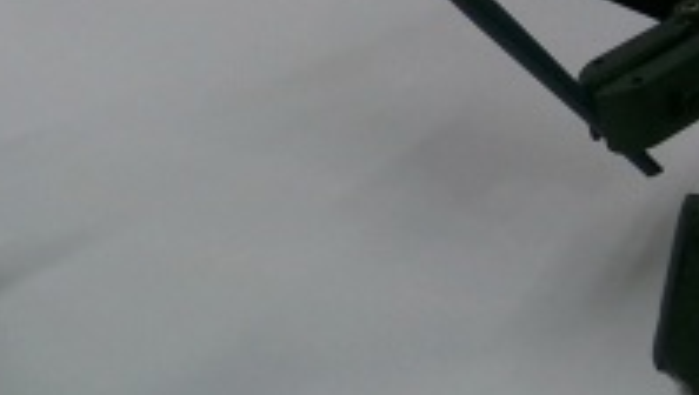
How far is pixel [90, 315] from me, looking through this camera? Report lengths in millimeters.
Around 212 millimeters.
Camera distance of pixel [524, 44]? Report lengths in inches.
Around 8.7 inches.
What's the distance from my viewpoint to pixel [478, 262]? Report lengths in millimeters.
Around 293 millimeters.
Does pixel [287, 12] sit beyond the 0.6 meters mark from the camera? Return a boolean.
False
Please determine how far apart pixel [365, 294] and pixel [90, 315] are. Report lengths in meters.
Around 0.091 meters.
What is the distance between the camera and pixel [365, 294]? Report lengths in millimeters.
Around 258 millimeters.
